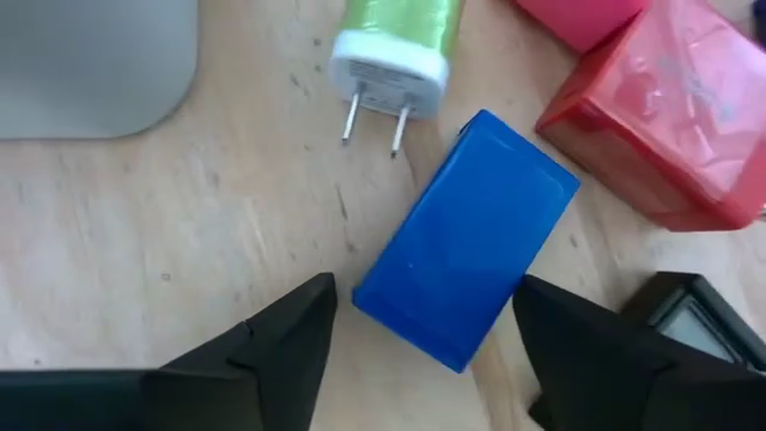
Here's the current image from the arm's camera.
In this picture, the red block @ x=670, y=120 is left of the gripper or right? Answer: right
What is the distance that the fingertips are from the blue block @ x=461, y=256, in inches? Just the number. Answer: 0.8
